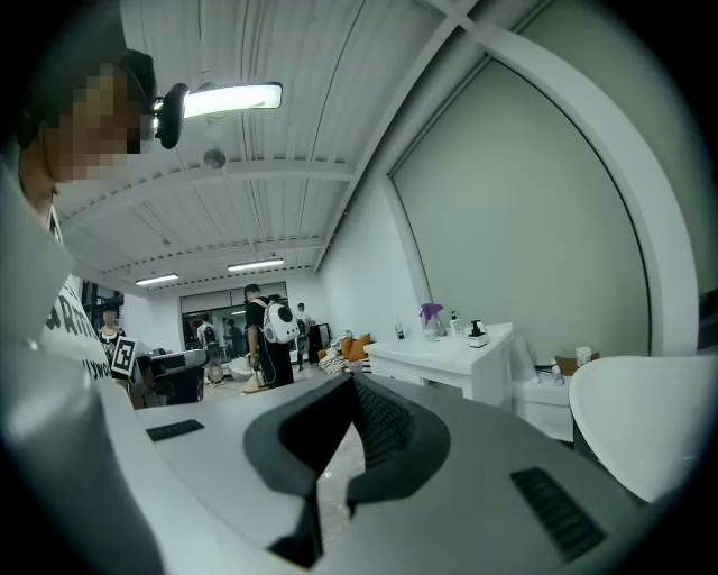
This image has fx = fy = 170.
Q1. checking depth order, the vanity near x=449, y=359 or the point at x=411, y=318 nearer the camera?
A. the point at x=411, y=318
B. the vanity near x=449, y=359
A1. B. the vanity near x=449, y=359

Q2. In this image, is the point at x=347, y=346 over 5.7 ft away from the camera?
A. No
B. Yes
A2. B. Yes

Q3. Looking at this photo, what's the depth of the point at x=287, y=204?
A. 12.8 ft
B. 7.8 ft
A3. B. 7.8 ft

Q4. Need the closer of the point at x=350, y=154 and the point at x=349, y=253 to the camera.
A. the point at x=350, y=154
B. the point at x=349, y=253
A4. A. the point at x=350, y=154

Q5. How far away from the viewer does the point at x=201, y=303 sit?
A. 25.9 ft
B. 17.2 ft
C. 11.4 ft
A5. C. 11.4 ft

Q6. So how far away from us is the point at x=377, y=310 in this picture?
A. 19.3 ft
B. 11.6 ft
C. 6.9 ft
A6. C. 6.9 ft

